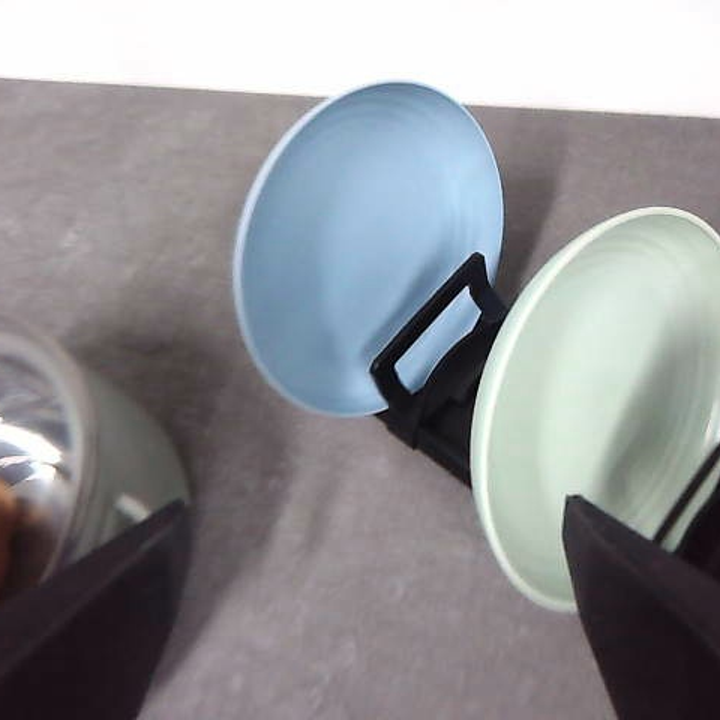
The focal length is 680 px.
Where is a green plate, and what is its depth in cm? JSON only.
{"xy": [612, 389], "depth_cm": 36.2}
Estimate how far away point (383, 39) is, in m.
0.589
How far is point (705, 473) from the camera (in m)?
0.342
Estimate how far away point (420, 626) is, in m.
0.400
